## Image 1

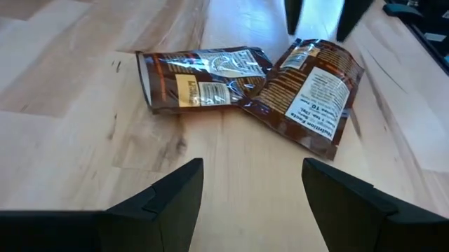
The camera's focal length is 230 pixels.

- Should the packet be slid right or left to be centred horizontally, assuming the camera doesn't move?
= left
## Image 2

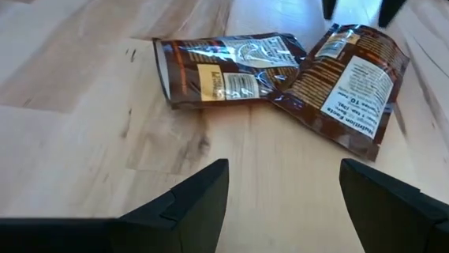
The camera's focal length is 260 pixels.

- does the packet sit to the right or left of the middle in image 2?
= right
